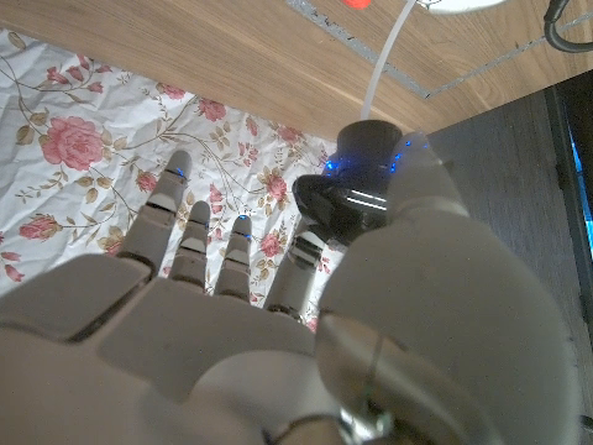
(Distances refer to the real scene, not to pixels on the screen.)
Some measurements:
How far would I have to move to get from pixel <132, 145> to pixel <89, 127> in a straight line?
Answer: 2.6 inches
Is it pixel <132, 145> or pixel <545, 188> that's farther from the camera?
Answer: pixel <545, 188>
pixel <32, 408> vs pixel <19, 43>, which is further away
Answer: pixel <19, 43>
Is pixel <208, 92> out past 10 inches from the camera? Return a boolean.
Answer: true
